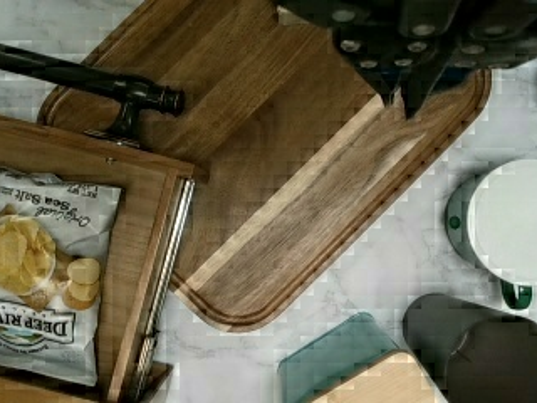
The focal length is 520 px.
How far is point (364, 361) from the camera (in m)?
0.403
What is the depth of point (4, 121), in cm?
42.8
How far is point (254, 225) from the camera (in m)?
0.521
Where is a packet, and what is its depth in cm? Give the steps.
Position in the image: (46, 237)
Endpoints: (26, 370), (56, 176)
Size in the image = sqrt((56 - 26)^2 + (370 - 176)^2) = 196 px
True size: about 16.8 cm
Depth = focal length * true size / size in the image = 520 * 16.8 / 196 = 44.6 cm
